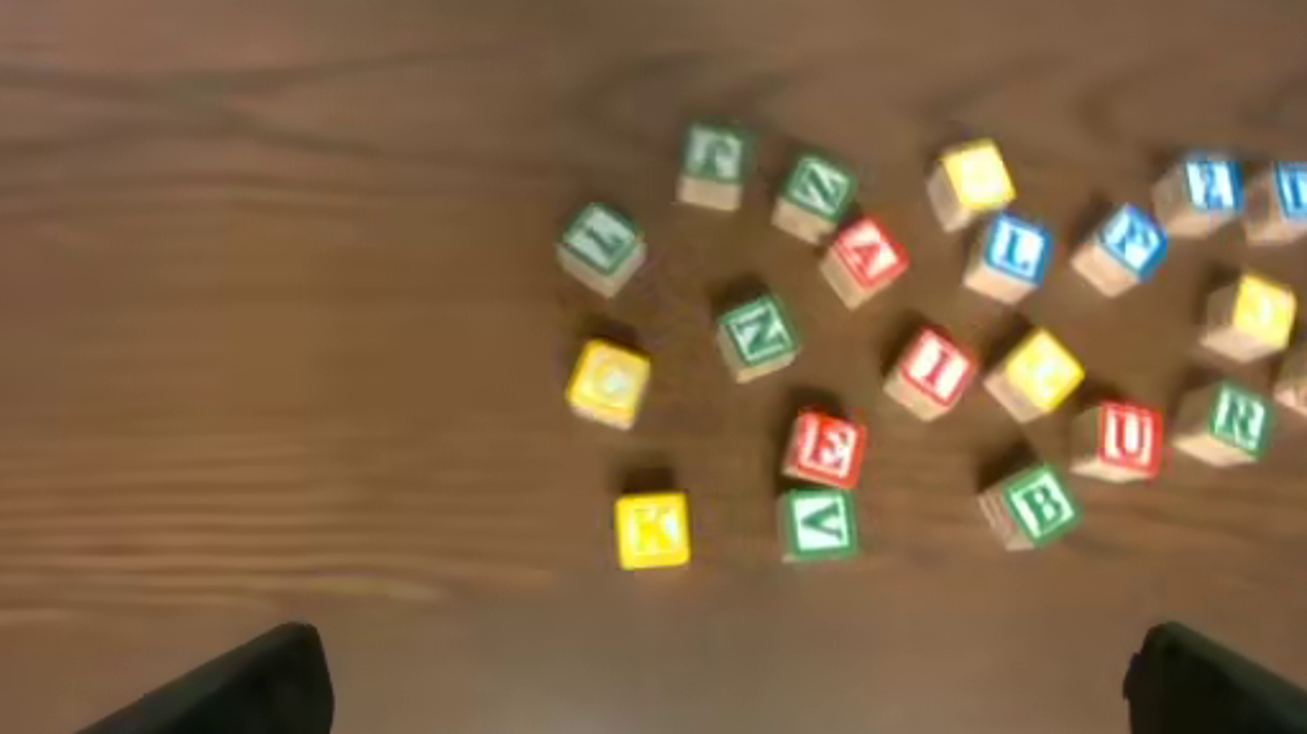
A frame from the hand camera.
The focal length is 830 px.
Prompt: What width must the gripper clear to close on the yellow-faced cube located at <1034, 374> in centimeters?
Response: ~4.2 cm

